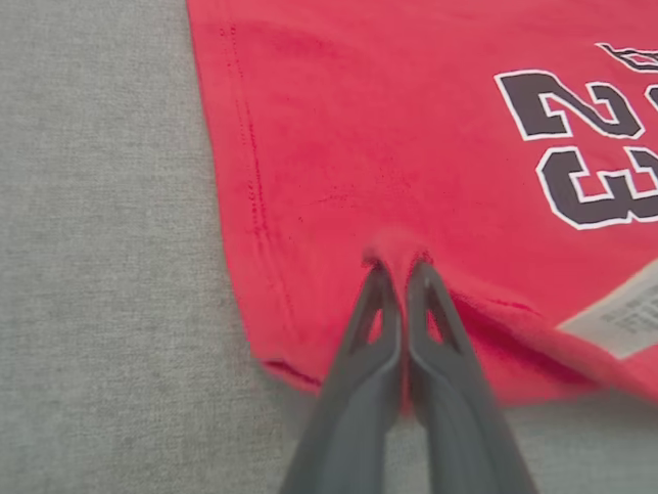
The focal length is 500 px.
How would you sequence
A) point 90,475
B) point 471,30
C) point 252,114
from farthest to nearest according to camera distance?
point 471,30
point 252,114
point 90,475

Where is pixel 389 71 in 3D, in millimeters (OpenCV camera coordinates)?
(29, -84, 237)

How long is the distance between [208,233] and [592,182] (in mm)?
169

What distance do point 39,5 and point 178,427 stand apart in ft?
0.66

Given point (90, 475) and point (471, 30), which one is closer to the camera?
point (90, 475)

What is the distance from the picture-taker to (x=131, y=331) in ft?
0.58

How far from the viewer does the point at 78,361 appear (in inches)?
6.71

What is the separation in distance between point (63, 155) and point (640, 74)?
0.29 metres

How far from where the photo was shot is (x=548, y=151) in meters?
0.22

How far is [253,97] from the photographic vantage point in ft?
0.72

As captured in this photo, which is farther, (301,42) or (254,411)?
(301,42)

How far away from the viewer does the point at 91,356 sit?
172mm

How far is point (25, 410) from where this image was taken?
16.3 cm

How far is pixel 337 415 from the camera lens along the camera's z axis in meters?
0.07

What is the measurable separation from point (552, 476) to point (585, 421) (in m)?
0.03

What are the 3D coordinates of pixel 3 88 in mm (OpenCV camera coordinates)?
(-127, -63, 216)

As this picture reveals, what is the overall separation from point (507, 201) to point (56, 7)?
221 millimetres

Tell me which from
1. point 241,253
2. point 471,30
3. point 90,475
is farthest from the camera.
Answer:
point 471,30

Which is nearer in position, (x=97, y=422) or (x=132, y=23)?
(x=97, y=422)

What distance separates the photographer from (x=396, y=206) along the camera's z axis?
0.20 meters

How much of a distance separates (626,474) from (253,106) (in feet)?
0.69

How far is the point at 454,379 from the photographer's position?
0.238 ft

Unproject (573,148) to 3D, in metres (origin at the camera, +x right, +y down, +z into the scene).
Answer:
(0.117, -0.047, 0.223)
